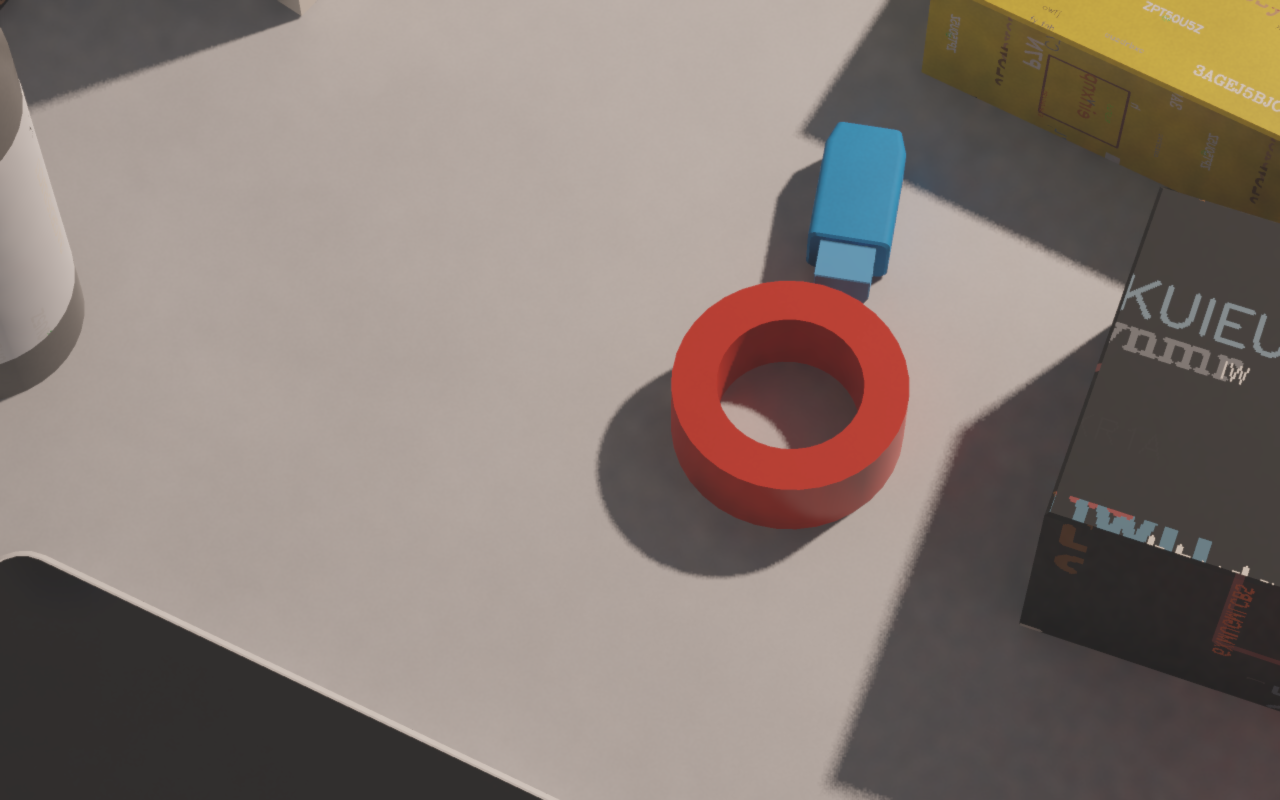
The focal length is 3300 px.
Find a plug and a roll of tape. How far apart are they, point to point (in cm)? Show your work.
Plug: at (856, 207), depth ≈ 73.9 cm
Roll of tape: at (803, 338), depth ≈ 72.7 cm
Offset across the image ≈ 3.2 cm
Depth offset = 73.9 − 72.7 = 1.2 cm
Straight-line distance = √(offset across the image² + depth offset²) = √(3.2² + 1.2²) = 3.4 cm
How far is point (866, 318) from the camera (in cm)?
72.0
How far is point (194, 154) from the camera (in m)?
0.764
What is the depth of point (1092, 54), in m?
0.731
